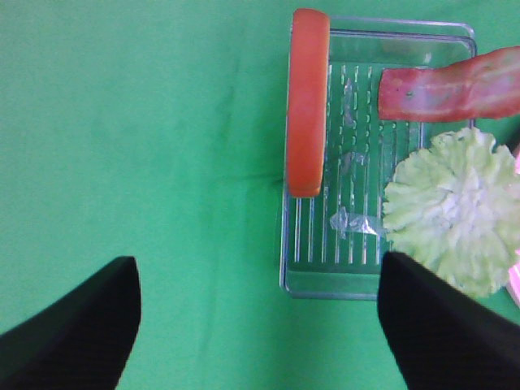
lateral correction for the lettuce: right: 0.144m
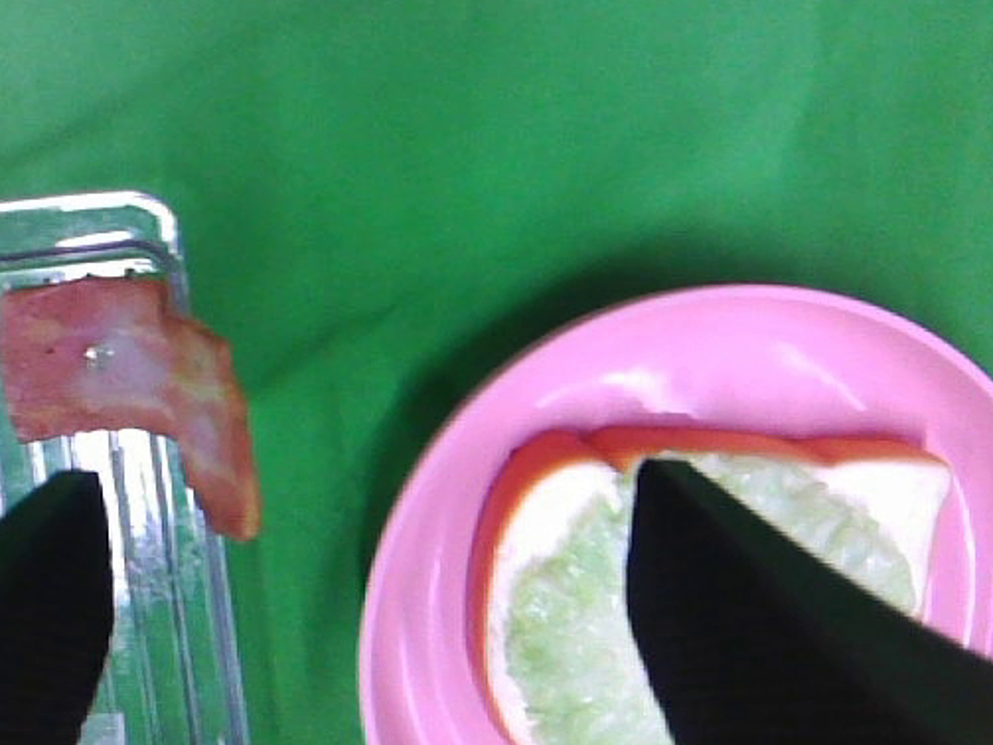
lateral correction for the plate at x=780, y=360: right: 0.121m
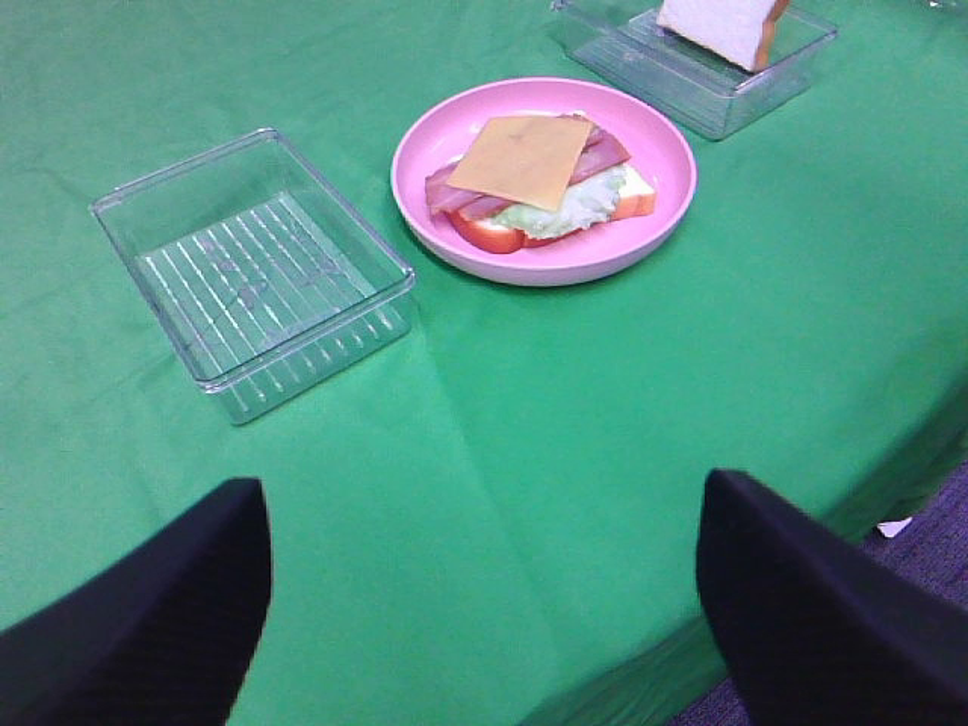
lateral correction for the plate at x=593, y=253: right: 0.081m
